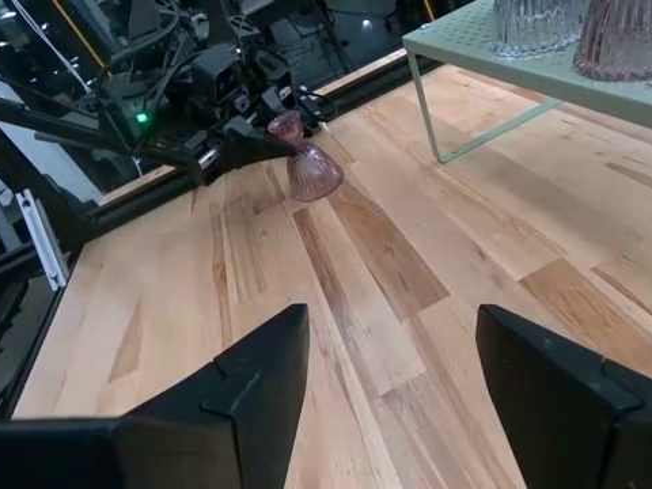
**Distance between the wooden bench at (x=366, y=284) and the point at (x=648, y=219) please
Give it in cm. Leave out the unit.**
22

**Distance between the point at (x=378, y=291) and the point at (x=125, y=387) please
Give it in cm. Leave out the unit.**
24

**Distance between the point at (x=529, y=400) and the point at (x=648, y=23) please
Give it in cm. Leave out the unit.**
20

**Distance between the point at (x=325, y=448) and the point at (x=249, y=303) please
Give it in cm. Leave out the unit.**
18

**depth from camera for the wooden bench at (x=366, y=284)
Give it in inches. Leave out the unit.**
15

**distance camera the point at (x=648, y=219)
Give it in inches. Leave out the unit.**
12

